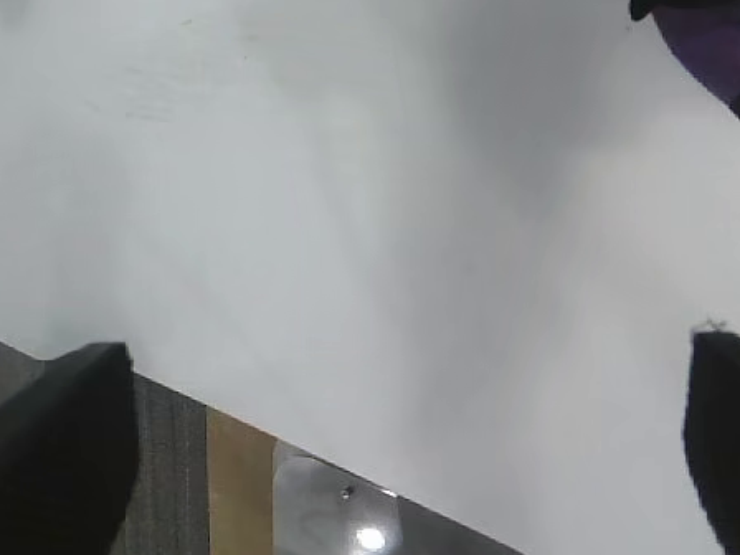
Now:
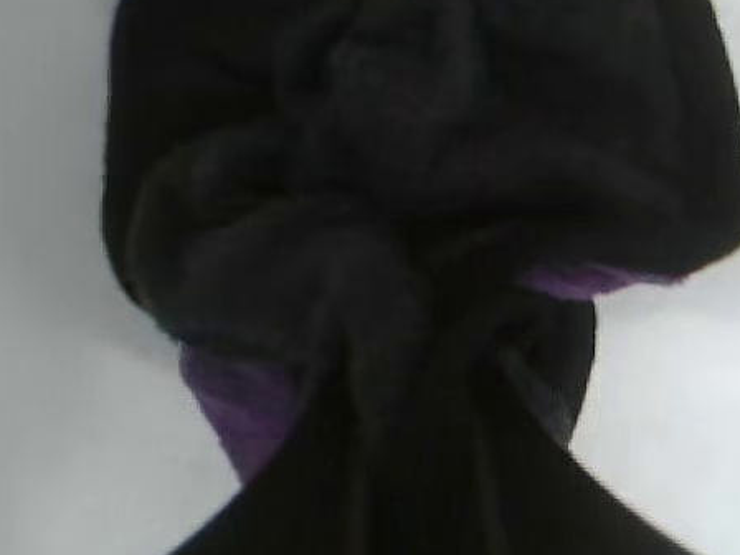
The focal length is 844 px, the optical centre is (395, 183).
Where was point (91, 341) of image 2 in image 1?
out of view
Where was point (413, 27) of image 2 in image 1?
out of view
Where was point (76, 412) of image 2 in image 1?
[553, 18]
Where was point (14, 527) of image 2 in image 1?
[511, 95]
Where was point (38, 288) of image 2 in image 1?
out of view
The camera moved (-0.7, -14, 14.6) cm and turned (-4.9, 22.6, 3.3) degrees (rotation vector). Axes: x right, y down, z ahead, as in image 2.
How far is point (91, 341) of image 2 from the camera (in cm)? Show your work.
Same point in image 1: out of view, so can't triangulate
Depth ≈ 17.2 cm
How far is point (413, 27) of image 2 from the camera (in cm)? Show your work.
Same point in image 1: out of view, so can't triangulate
Depth ≈ 12.5 cm
